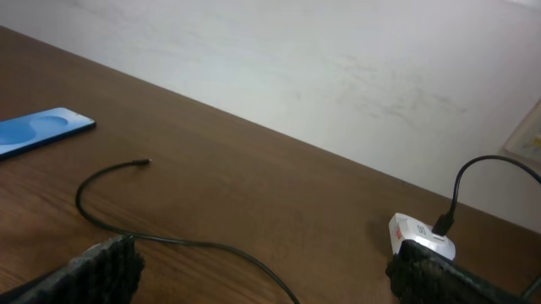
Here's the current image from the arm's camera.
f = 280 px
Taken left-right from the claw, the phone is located 33.5 cm to the left.
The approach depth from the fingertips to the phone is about 28.2 cm.
